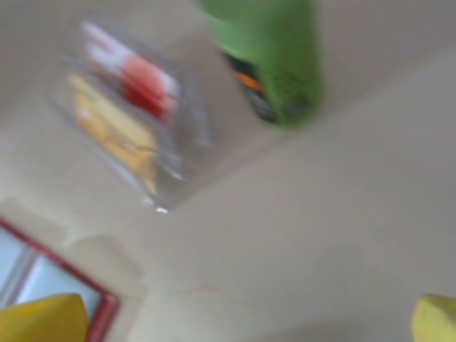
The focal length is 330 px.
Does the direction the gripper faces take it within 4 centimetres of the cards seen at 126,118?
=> nope
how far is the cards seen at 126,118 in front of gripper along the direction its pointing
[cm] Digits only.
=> 13.2
